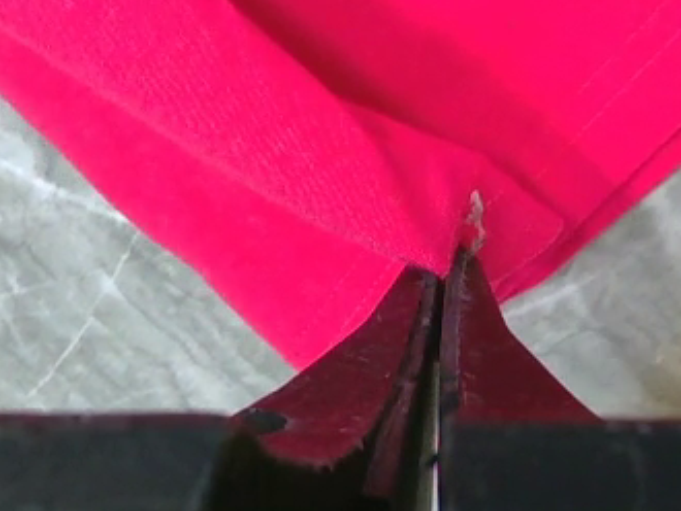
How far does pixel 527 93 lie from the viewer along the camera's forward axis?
17.1 cm

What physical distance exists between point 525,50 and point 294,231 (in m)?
0.068

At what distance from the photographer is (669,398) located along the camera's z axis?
0.624 feet

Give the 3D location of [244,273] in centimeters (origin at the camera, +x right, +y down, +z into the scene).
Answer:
(-2.3, 0.4, 20.5)

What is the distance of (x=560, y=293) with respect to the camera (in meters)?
0.188

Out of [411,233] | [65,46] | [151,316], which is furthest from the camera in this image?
[151,316]

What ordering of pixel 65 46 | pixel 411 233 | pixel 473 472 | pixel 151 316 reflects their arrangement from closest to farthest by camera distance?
pixel 473 472 → pixel 411 233 → pixel 65 46 → pixel 151 316

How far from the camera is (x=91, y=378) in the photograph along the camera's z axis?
0.239 m

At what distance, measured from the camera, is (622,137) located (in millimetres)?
169

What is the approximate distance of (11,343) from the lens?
24.3cm

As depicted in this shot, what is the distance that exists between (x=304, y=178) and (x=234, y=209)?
38 mm

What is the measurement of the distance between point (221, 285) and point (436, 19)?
8.6cm

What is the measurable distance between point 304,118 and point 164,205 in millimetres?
55

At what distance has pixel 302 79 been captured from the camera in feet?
0.551

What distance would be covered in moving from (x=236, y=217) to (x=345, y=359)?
10.6cm

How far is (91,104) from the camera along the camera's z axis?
19.6cm

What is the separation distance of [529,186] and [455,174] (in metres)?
0.024

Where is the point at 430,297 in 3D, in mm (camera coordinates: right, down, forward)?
(13, 6, 120)

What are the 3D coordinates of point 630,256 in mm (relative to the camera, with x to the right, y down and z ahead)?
(66, 1, 180)

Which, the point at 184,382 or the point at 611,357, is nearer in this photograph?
the point at 611,357

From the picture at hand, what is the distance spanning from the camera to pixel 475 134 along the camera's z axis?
17.7 centimetres

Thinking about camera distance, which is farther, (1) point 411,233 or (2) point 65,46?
(2) point 65,46

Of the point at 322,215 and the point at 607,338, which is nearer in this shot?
the point at 322,215
